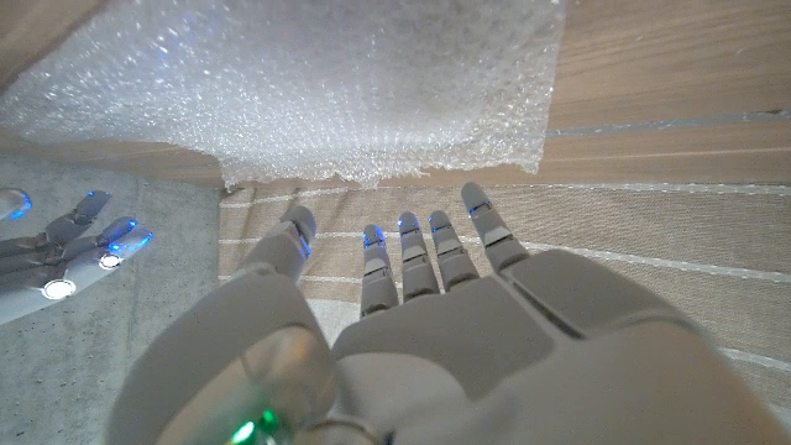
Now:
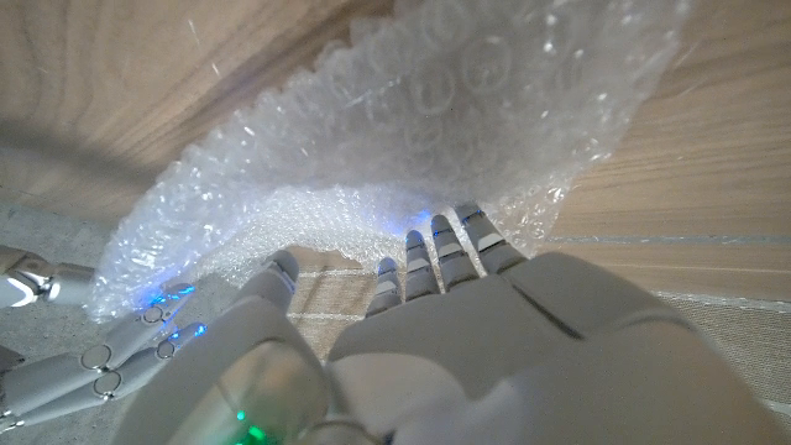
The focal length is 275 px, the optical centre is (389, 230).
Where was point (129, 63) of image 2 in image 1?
out of view
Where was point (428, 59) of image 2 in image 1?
out of view
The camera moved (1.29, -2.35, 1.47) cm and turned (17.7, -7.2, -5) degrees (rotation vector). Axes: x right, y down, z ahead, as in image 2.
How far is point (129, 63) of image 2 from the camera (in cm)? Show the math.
Same point in image 1: out of view, so can't triangulate
Depth ≈ 9.3 cm
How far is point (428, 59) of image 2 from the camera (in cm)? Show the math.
Same point in image 1: out of view, so can't triangulate
Depth ≈ 7.7 cm
